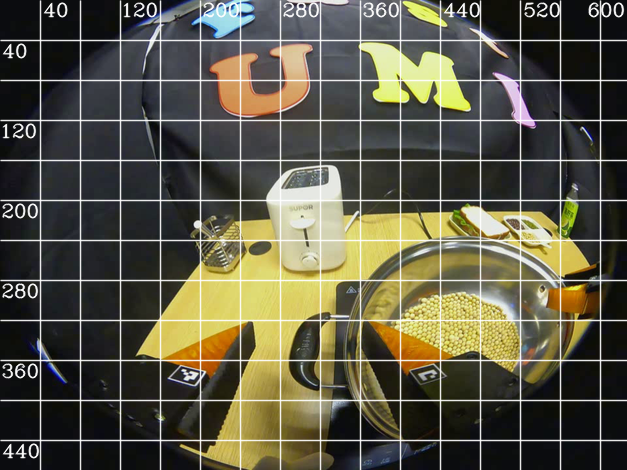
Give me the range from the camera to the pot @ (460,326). 16.3 centimetres
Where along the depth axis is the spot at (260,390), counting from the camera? 17.2 centimetres
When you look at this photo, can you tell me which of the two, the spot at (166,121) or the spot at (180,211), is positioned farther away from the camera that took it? the spot at (180,211)
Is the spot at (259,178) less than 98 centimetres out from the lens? yes
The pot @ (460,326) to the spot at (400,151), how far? 51.2 centimetres
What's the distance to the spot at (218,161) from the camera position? 52.6 centimetres
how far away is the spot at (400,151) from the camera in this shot 50.1 centimetres
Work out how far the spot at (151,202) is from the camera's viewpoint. 49.7 centimetres
